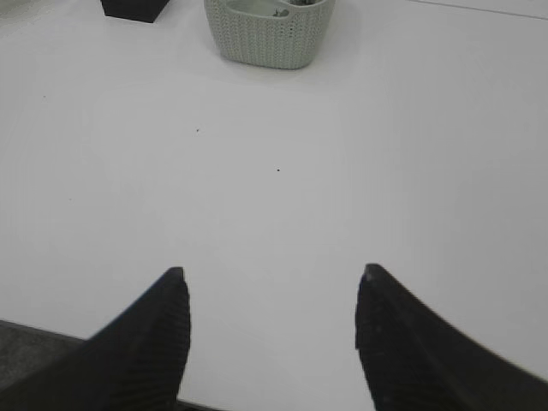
Measured along the approach axis, the fingertips are short of the basket at (267, 38) by 16 in.
